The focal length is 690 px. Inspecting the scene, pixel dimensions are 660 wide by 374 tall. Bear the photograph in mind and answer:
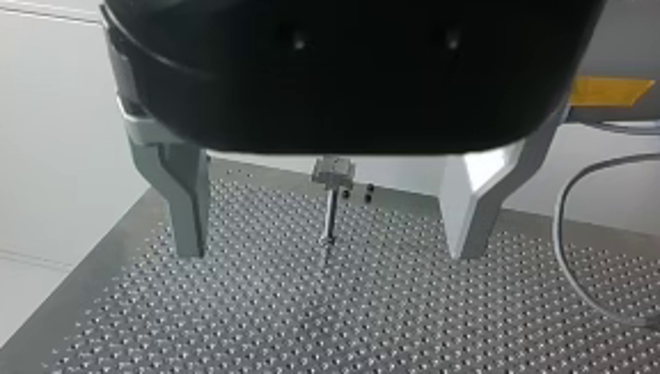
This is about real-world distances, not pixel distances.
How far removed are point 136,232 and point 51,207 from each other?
1063 mm

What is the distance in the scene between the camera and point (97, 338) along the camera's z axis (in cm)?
64.8

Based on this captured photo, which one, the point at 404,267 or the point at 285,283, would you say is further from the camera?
the point at 404,267

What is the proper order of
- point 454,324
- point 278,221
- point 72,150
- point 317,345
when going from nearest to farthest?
point 317,345, point 454,324, point 278,221, point 72,150

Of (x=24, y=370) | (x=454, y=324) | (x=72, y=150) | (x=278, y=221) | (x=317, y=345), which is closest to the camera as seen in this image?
(x=24, y=370)

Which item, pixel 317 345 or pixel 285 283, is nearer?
pixel 317 345

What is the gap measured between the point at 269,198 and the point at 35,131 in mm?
980

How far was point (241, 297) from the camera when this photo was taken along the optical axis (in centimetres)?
73.1

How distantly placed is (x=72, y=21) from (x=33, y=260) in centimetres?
71.4

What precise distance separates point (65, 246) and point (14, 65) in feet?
1.646

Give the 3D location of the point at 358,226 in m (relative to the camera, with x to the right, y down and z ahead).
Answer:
(0.036, 0.049, 0.881)

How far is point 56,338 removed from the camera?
641 mm

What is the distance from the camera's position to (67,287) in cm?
70.9

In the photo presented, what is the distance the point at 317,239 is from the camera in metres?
0.843

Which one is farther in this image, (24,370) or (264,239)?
(264,239)

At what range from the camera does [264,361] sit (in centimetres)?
64.9

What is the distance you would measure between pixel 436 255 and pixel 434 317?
0.390ft

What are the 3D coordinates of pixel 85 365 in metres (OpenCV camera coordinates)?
(-0.222, 0.163, 0.616)

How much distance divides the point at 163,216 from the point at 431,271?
330 millimetres

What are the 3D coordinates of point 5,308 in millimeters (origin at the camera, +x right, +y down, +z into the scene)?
(-827, 310, 1720)

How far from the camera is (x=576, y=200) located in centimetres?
155.7

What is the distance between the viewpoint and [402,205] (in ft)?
3.085

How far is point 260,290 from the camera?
0.745 metres
